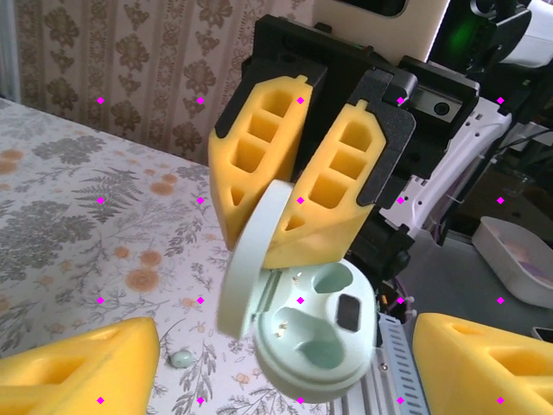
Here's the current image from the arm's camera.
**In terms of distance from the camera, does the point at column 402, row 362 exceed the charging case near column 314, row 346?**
Yes

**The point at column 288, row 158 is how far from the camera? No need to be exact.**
5 inches

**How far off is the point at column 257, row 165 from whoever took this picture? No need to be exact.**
5 inches

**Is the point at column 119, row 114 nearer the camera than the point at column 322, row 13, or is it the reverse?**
The point at column 322, row 13

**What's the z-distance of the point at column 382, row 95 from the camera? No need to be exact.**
5 inches

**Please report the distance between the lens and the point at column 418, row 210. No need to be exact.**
17 inches

